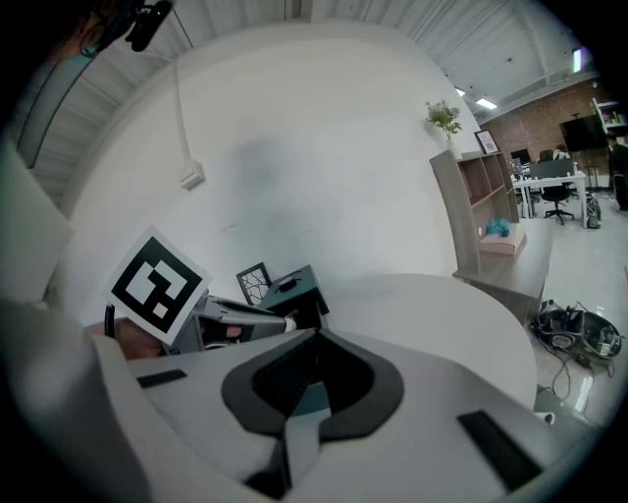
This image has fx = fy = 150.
- Depth check: which is nearer the camera, pixel x=446, y=267 or pixel x=198, y=224?
- pixel x=198, y=224
- Could you check if pixel x=284, y=239 is closer to the camera than 400mm? Write 1 for yes and 0 for no.
- 0
- Please report the distance between the lens and pixel x=360, y=182. No need to be exact.
- approx. 509mm
- More than 230mm between the camera and pixel x=291, y=189? Write 1 for yes and 0 for no.
- 1
- Q: distance between pixel x=198, y=224 and pixel x=195, y=190? No need to be exact.
- approx. 134mm
- What's the camera depth reading for pixel x=258, y=237? No need to be exact.
- approx. 491mm
